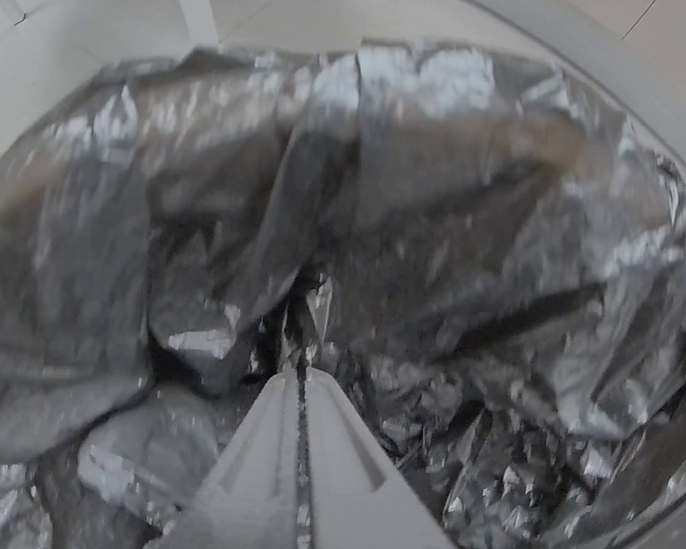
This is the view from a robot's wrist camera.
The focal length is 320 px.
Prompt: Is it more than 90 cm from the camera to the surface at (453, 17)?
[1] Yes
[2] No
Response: [2]

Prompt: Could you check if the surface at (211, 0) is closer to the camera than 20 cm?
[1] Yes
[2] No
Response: [2]

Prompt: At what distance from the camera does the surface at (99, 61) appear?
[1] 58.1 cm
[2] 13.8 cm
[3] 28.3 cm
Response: [3]

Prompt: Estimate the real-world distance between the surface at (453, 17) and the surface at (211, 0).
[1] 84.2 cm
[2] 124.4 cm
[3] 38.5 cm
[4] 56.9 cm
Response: [3]

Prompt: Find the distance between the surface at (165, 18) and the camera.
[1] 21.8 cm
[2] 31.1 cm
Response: [2]

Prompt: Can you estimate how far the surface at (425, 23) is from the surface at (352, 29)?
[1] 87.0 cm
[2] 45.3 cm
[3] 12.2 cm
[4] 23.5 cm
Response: [3]

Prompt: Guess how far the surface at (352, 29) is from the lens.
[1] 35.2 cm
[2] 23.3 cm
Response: [1]

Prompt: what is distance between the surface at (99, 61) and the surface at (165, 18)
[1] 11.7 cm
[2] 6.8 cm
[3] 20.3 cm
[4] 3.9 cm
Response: [1]

